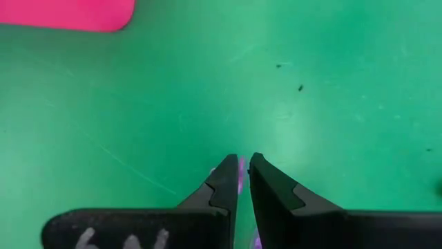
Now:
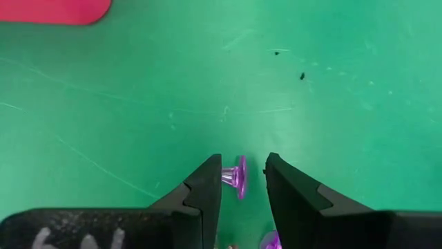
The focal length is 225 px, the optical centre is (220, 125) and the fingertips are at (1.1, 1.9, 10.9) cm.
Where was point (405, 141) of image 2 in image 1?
[390, 150]
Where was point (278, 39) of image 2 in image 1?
[282, 53]
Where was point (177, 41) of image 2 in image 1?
[191, 51]
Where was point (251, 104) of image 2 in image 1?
[252, 110]
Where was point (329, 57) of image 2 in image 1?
[327, 71]
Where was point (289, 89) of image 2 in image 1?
[288, 99]
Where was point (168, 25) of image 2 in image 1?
[184, 36]
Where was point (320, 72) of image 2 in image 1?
[317, 85]
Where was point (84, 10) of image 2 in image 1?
[110, 18]
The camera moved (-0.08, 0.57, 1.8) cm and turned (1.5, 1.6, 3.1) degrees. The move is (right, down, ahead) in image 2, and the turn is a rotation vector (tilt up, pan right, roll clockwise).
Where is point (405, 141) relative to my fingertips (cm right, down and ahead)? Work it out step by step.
Match in image 1: (390, 150)
Lens distortion: small
Without the rotation = (390, 150) rotated by (-1.5, -1.6, -3.1) degrees = (382, 146)
Parallax in x = 382 - 405 = -23 px
Pixels from centre = 382 - 220 = 162 px
Depth = (focal length · move right - pixels from centre · move ahead) / parallax = (225 · (-0.08) - 162 · 1.8) / (-23) = (-18 - 291.6) / (-23) = -309.6 / (-23) = 13.5 cm
Right of the camera ≈ 11.3 cm
Down from the camera ≈ 1.0 cm
From the fingertips = (right, down, depth) - fingertips = (11.3, 1.0, 13.5) - (1.1, 1.9, 10.9) = (10.2, -0.9, 2.6) cm
If I closed now, would that point be between the fingertips? no
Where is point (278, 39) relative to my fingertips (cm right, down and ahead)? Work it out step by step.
Match in image 1: (282, 53)
Lens distortion: small
Without the rotation = (282, 53) rotated by (-1.5, -1.6, -3.1) degrees = (271, 57)
Parallax in y = 57 - 39 = 18 px
Pixels from centre = 57 - 125 = -68 px
Depth = (focal length · move down - pixels from centre · move ahead) / parallax = (225 · 0.57 - (-68) · 1.8) / 18 = (128.25 - (-122.4)) / 18 = 250.65 / 18 = 13.9 cm
Right of the camera = (x - centre x) · depth / focal length = (278 - 220) · 13.9 / 225 = 3.6 cm
Down from the camera = (y - centre y) · depth / focal length = (39 - 125) · 13.9 / 225 = -5.3 cm
From the fingertips = (right, down, depth) - fingertips = (3.6, -5.3, 13.9) - (1.1, 1.9, 10.9) = (2.5, -7.2, 3.0) cm
If I closed now, would that point be between the fingertips? no
